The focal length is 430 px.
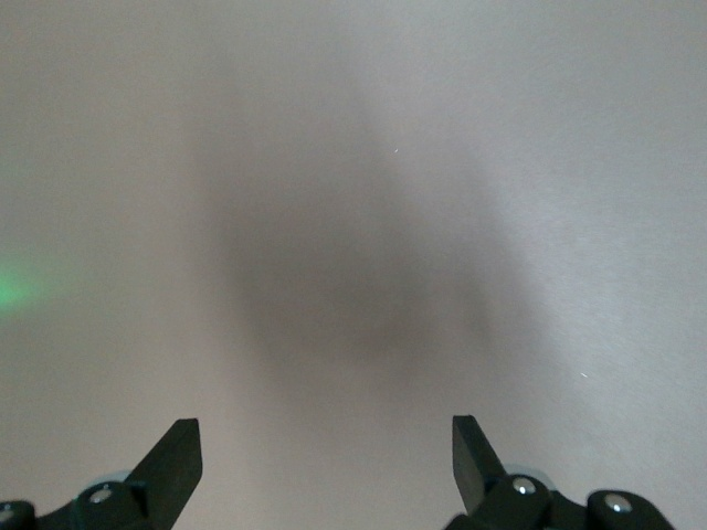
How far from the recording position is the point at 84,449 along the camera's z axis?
38.6cm

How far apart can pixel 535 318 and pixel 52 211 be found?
1.450 ft

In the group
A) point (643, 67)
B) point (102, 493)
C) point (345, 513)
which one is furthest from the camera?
point (345, 513)

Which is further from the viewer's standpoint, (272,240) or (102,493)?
(272,240)

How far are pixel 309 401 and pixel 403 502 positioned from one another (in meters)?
0.10

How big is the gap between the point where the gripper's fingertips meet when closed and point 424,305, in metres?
0.15

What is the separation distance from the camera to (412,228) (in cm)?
29.8

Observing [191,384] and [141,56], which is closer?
[191,384]

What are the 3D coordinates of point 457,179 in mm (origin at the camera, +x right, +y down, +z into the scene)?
(69, -59, 289)

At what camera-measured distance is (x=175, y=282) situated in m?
0.36

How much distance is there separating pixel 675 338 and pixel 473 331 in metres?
0.11

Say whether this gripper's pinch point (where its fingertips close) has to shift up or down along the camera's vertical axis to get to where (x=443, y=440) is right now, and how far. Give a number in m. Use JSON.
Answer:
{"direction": "down", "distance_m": 0.057}

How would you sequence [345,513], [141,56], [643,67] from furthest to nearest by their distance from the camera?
[141,56]
[345,513]
[643,67]

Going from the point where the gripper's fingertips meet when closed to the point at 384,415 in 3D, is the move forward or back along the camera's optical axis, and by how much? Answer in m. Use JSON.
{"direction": "forward", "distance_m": 0.136}

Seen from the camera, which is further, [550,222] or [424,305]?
[424,305]

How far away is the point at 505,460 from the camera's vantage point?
27.4 cm

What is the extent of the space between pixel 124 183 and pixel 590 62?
37.9 centimetres

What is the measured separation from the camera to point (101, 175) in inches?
15.48

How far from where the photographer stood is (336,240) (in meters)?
0.32

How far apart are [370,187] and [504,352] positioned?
146 mm

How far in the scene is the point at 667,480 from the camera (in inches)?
9.66

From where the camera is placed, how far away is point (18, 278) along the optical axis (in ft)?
1.39

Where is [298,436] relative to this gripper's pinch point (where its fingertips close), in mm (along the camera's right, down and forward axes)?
(-32, 68, 157)

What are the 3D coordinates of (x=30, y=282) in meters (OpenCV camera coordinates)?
(-0.322, 0.015, 0.419)

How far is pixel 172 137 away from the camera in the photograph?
0.37m

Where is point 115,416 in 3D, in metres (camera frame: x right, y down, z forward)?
(-0.215, 0.134, 0.378)

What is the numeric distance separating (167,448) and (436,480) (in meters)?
0.22
